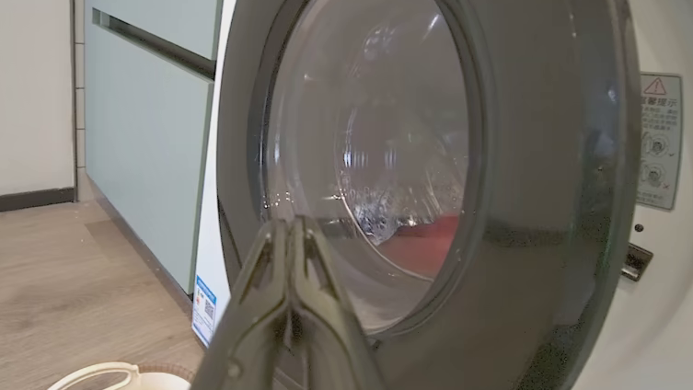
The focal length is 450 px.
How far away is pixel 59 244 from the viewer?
38.12 inches

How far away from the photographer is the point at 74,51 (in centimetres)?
97.5

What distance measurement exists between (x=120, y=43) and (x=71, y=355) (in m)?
0.576

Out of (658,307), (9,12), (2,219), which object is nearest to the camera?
(658,307)

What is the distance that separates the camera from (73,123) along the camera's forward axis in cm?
106.4

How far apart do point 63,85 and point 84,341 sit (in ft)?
2.077

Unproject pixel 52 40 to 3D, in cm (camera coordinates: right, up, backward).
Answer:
(-68.2, 35.7, -93.5)

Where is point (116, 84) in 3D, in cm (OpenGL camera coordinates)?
(-47.3, 22.7, -85.8)

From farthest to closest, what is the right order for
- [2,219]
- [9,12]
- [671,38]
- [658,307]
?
[2,219] → [9,12] → [658,307] → [671,38]

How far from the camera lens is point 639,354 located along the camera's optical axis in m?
0.324

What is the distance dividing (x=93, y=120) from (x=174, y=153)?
429mm

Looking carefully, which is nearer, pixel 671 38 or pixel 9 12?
pixel 671 38

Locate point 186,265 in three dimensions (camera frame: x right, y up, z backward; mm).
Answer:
(-278, -124, -764)

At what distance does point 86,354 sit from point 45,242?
0.383m

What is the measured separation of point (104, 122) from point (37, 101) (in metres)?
0.215

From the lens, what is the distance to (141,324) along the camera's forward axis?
0.815 m

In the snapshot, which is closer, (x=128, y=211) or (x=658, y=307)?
(x=658, y=307)

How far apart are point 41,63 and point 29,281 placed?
0.503 meters

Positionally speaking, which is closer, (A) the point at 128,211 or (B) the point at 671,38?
(B) the point at 671,38

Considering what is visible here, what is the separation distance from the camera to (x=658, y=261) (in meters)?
0.310

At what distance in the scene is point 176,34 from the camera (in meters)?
0.652

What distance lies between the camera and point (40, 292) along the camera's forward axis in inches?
32.38

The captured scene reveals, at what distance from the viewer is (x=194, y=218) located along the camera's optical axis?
710mm
